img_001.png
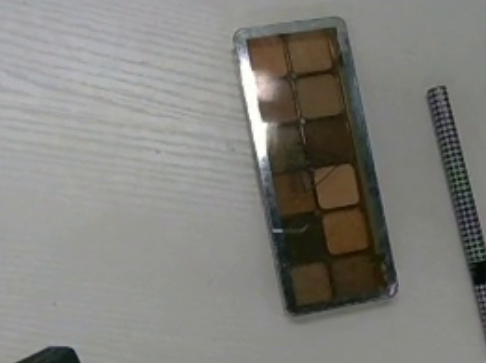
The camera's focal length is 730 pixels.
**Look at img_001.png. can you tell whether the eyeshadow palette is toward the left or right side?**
Right

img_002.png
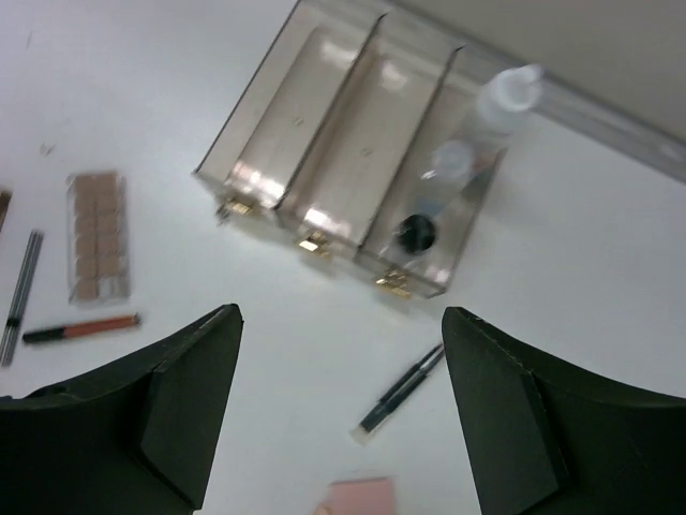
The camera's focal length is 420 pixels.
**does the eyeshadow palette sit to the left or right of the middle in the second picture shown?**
Left

